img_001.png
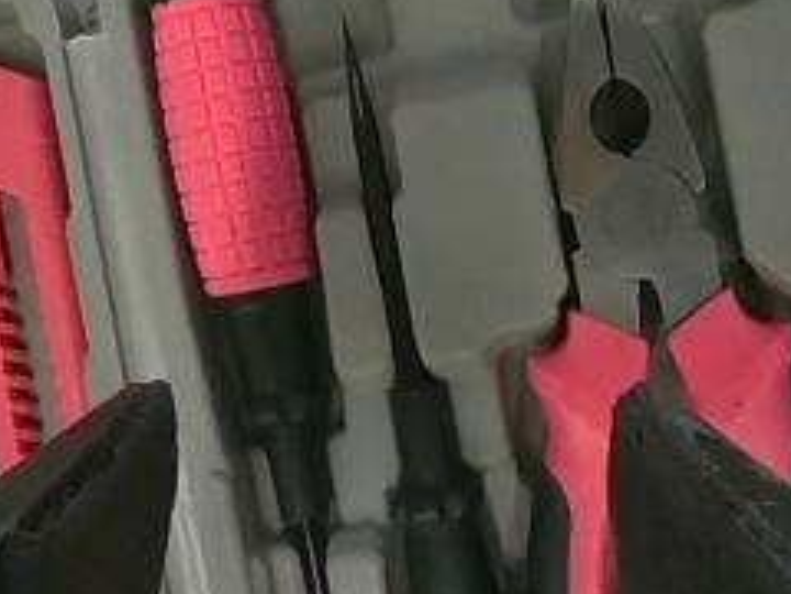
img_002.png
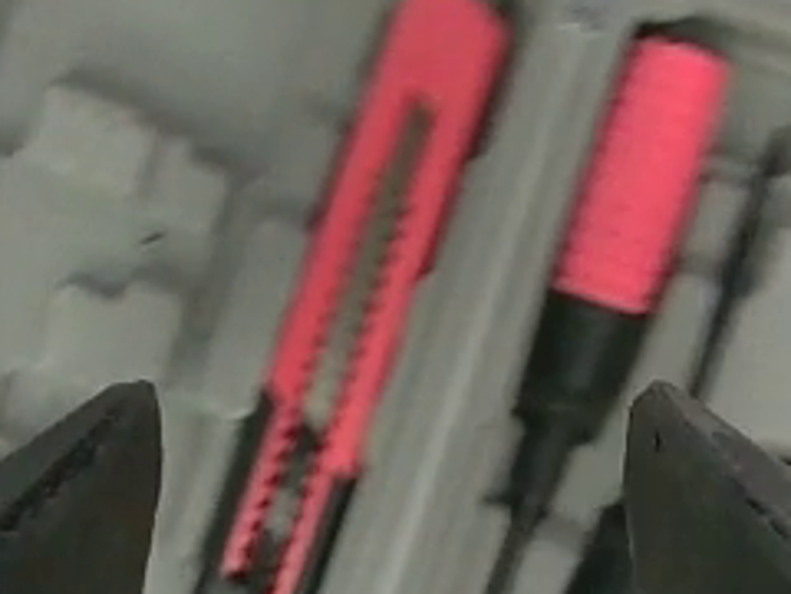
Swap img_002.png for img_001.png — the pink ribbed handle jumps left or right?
left
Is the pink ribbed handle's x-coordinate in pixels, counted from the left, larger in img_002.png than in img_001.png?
yes
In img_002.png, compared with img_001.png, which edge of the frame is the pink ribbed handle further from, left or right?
left
